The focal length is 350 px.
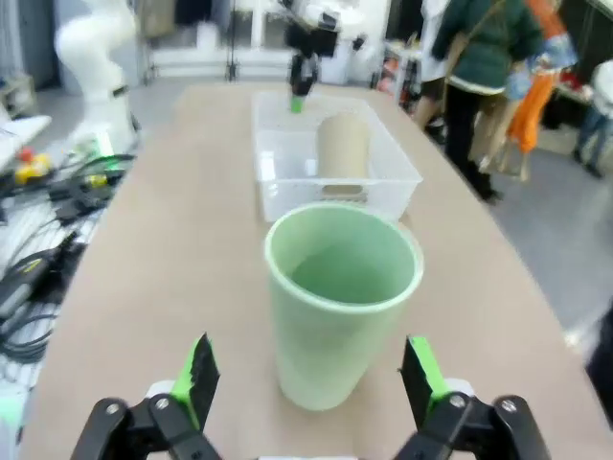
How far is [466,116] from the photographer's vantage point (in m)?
1.80

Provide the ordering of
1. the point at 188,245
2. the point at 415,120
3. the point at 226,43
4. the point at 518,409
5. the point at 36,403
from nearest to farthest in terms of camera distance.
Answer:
1. the point at 518,409
2. the point at 36,403
3. the point at 188,245
4. the point at 415,120
5. the point at 226,43

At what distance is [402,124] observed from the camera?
771 mm

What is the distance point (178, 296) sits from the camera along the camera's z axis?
345 mm

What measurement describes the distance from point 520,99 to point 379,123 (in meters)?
1.91

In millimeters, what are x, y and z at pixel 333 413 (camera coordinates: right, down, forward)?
(22, 145, 267)

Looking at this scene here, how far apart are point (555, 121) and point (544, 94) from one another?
9.355 feet

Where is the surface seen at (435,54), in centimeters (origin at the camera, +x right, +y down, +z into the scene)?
(76.8, -112.6, 177.9)

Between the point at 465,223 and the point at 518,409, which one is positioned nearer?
the point at 518,409

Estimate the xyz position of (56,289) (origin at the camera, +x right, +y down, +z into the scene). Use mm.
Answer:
(-431, 83, 480)

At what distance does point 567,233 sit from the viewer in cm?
207.8

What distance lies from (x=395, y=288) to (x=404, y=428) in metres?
0.14

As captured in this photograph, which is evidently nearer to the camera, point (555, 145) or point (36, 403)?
point (36, 403)

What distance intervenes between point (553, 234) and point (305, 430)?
2.51 meters

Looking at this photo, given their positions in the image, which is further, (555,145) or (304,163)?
(555,145)

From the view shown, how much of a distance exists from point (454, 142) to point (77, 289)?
2086 mm

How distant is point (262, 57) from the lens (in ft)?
11.71

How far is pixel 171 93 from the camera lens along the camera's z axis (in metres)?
3.12

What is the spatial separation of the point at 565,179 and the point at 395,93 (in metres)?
1.97

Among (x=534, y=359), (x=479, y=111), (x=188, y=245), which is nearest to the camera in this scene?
(x=534, y=359)

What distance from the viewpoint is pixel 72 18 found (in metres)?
2.46

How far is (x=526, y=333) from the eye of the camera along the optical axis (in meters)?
0.34

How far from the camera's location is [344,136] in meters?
0.47
